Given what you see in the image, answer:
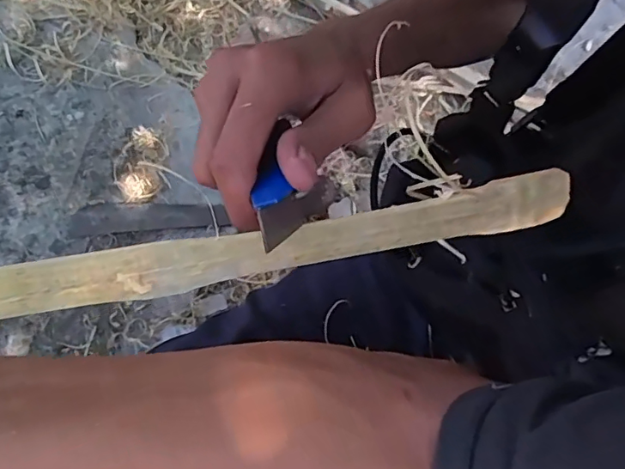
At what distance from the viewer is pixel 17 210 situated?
26.87 inches

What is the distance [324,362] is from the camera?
254mm

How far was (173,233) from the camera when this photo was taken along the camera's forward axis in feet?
2.47

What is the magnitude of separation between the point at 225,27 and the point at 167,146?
1.049ft

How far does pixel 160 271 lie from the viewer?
0.20m

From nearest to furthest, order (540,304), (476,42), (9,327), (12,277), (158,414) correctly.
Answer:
(12,277), (158,414), (540,304), (476,42), (9,327)

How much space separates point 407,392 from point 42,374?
0.16 meters

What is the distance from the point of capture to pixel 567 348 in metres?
0.33

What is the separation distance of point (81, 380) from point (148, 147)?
2.113ft

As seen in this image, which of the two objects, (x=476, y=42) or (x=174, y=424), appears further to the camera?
(x=476, y=42)

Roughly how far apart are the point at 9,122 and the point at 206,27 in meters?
0.42

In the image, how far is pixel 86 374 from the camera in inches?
8.24

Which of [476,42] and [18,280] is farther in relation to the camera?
[476,42]

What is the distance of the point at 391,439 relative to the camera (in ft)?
0.78

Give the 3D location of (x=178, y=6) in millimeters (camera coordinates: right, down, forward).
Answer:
(-262, -445, 944)

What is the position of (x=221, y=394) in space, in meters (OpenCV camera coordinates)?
(-0.039, 0.067, 0.217)

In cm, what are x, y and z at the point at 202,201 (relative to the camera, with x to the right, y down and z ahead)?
(-17.6, -5.2, 78.7)

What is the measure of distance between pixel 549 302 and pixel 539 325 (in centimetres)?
1.5

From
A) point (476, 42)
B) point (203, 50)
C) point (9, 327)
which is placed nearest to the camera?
point (476, 42)

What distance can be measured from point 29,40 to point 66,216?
1.014 ft

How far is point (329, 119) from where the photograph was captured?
0.23m

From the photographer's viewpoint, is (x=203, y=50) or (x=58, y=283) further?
(x=203, y=50)

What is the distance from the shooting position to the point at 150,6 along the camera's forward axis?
92.3 centimetres
